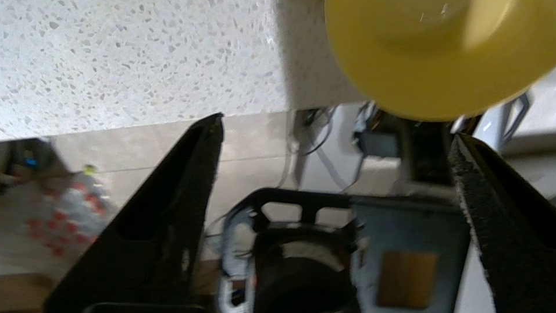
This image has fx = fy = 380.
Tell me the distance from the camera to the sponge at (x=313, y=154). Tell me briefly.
I can't find the sponge in this picture.
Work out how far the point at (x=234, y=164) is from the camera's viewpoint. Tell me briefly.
Approximately 1368 mm.
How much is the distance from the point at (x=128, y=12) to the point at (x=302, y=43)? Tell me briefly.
I get 107 mm.
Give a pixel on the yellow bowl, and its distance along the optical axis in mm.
(x=470, y=25), 228 mm
